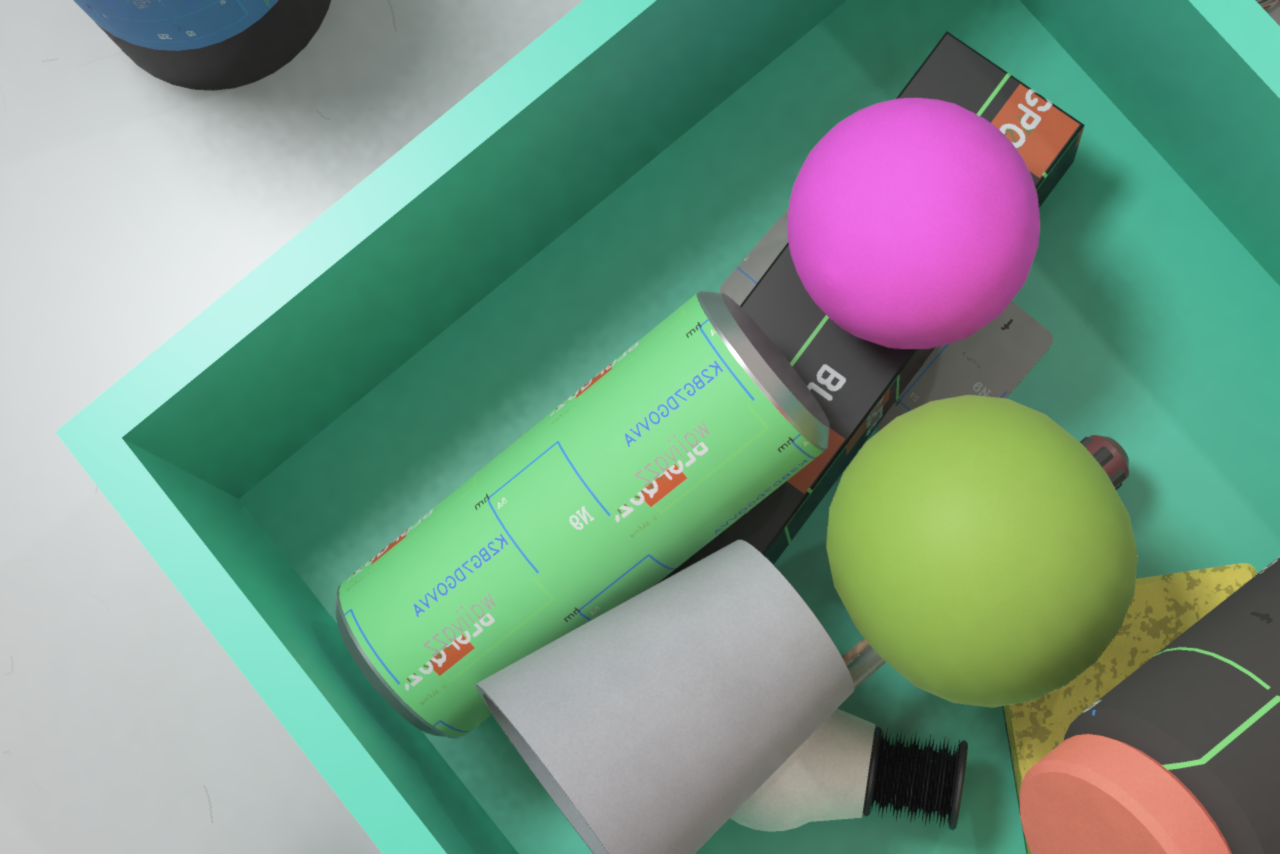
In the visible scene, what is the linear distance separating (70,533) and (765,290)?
0.225 metres

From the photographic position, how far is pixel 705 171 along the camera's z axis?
2.421 feet

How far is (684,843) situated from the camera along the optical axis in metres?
0.613

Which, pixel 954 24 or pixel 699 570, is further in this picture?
pixel 954 24

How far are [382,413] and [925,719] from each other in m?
0.184

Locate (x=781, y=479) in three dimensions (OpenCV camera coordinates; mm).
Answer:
(37, 14, 638)

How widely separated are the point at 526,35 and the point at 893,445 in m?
0.210

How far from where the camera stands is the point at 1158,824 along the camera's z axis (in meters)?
0.551

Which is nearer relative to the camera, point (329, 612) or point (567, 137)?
point (567, 137)

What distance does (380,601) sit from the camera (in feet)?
2.107

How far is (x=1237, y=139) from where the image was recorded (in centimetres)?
65.6

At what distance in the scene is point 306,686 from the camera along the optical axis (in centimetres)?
60.5

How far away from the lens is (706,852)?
705 millimetres

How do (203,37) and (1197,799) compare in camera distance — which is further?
(203,37)

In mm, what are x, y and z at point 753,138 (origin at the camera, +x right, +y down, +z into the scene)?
(34, -87, 738)

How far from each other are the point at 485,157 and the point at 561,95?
2.5 cm

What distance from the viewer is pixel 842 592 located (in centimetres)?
62.4

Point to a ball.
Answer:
(913, 223)
